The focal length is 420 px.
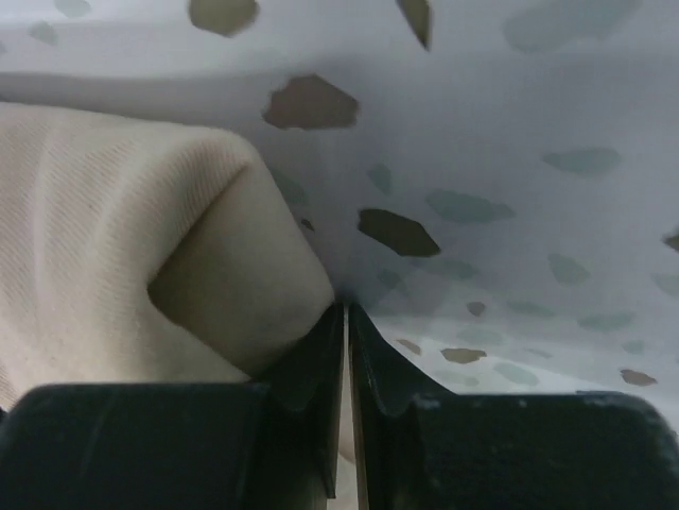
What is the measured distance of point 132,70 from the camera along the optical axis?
8.4cm

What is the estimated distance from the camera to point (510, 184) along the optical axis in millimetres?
75

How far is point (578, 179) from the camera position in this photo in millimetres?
69

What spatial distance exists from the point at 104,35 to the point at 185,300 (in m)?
0.057

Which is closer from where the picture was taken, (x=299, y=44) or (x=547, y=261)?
(x=299, y=44)

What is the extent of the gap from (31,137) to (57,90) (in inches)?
0.60

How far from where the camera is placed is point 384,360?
0.092 m

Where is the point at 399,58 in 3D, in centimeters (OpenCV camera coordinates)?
(0.8, -3.0, 6.2)

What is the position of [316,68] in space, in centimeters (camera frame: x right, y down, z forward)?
(-0.5, -3.2, 6.8)

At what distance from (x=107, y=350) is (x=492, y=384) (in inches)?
5.43

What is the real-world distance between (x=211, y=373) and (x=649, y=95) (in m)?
0.096

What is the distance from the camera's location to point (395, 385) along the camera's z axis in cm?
7.8

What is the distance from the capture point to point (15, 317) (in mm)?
93

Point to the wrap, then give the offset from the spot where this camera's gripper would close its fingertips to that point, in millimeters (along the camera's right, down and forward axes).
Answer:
(127, 234), offset (-41, -23, -70)

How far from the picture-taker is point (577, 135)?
63 mm

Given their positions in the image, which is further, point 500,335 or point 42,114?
point 500,335

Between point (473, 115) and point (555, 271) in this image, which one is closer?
point (473, 115)

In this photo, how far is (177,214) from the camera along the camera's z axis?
8.4 cm
